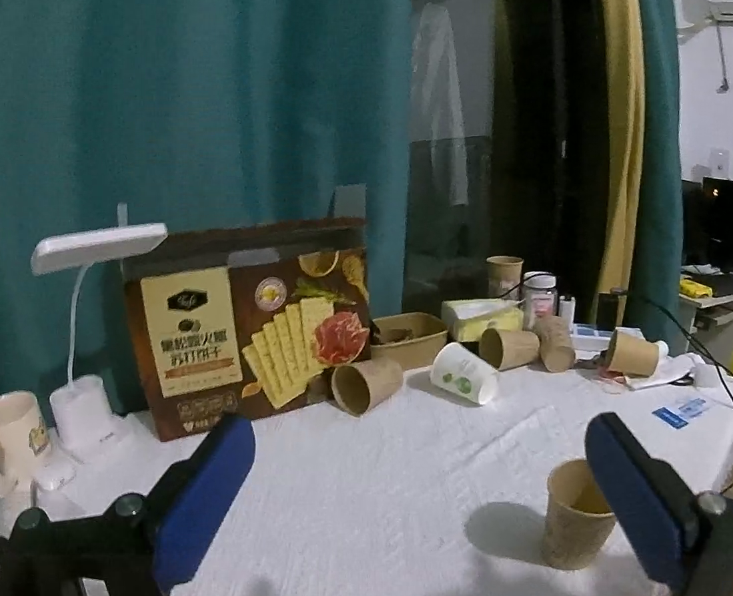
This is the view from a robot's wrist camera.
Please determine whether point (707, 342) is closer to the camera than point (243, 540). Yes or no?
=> No.
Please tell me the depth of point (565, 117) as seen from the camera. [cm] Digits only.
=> 112
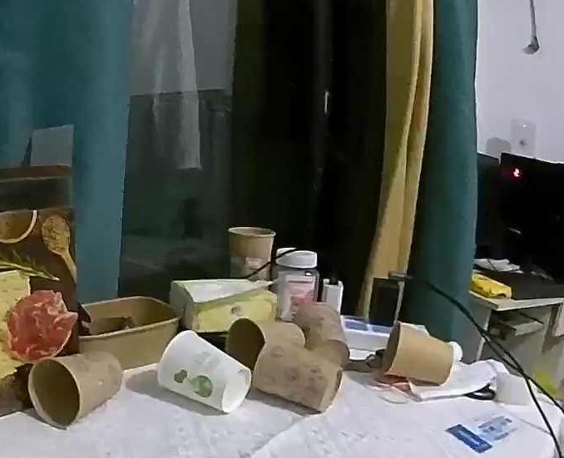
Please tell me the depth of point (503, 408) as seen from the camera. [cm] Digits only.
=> 61
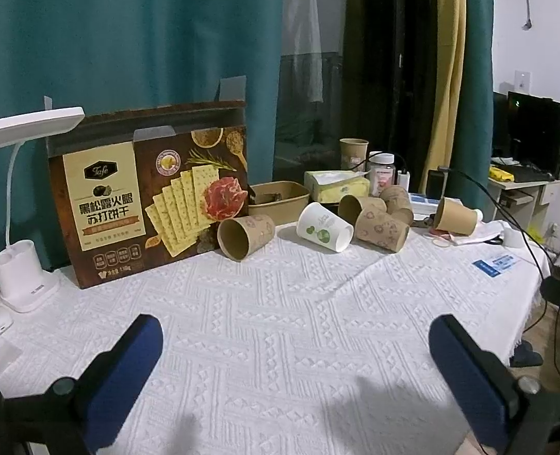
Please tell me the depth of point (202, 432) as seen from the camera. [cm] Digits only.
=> 24
